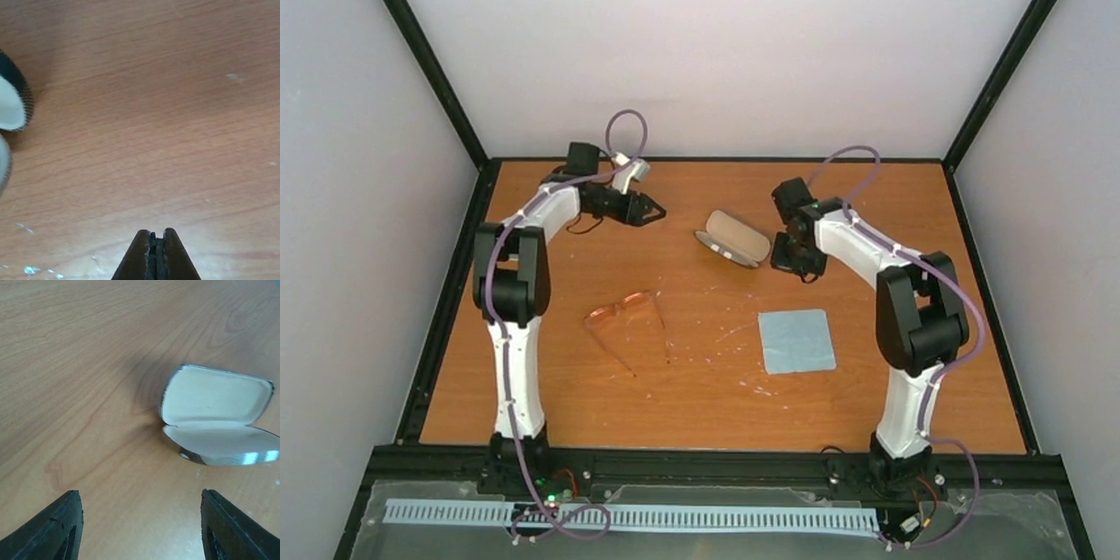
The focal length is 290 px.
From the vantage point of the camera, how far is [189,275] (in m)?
0.06

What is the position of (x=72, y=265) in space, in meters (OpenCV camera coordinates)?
(-0.038, 0.070, 0.163)

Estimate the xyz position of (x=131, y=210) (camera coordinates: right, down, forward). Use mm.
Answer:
(-4, 37, 154)

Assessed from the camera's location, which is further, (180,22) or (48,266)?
(48,266)

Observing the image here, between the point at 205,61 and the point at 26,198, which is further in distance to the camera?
the point at 26,198

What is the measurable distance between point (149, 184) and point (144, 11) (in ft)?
0.28

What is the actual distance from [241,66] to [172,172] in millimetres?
61

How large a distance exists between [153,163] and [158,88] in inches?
1.48

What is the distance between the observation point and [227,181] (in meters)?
0.14

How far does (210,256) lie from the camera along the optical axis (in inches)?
6.01

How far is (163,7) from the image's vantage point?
135mm

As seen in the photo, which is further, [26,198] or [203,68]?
[26,198]

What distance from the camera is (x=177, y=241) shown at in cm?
8.1

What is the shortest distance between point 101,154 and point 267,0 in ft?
0.35

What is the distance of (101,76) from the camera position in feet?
0.47

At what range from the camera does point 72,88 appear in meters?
0.15

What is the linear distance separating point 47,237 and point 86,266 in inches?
1.05

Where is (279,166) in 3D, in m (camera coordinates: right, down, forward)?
(0.069, 0.013, 0.141)

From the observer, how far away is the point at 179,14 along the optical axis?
13.4 centimetres

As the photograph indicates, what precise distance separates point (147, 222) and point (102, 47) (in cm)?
9.2

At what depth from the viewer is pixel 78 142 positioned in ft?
0.49
